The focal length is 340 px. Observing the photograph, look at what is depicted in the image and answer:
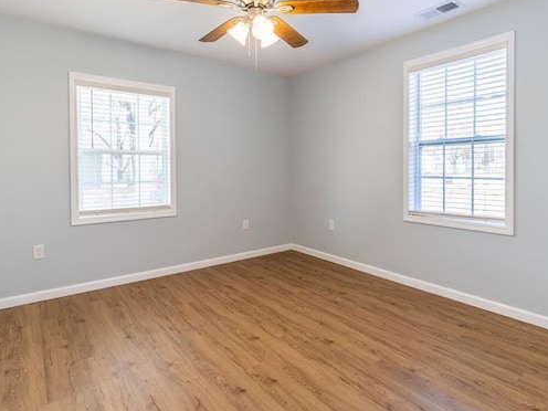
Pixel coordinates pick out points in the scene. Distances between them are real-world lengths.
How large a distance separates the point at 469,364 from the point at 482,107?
2.02 meters

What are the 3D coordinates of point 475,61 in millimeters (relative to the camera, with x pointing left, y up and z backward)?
(-1735, 1239, -2779)

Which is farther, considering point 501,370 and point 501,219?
point 501,219

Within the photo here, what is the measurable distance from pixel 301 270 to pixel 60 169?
2.67 meters

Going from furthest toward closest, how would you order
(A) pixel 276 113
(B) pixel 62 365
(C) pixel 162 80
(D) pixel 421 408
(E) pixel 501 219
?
(A) pixel 276 113 → (C) pixel 162 80 → (E) pixel 501 219 → (B) pixel 62 365 → (D) pixel 421 408

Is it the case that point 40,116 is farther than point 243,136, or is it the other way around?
point 243,136

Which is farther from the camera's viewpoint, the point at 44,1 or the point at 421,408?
the point at 44,1

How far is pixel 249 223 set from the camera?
15.1ft

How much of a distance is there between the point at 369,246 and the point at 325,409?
234cm

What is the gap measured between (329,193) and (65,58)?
10.2 feet

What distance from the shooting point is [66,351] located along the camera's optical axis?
2.37 meters

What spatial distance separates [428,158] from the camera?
10.6 ft

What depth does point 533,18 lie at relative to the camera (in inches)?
93.4

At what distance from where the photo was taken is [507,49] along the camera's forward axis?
252 cm

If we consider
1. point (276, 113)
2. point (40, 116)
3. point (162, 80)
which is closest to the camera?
point (40, 116)

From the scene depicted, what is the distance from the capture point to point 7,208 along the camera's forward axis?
3122mm

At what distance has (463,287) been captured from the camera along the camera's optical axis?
2951mm

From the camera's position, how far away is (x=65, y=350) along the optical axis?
7.82 feet

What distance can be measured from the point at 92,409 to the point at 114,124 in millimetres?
2716

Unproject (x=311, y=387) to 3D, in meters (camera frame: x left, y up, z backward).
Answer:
(-0.21, -1.00, -1.89)

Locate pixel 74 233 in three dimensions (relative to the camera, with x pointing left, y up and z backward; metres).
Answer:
(1.91, -0.27, -3.44)

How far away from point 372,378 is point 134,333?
172 centimetres

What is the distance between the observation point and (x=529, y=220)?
8.15 feet
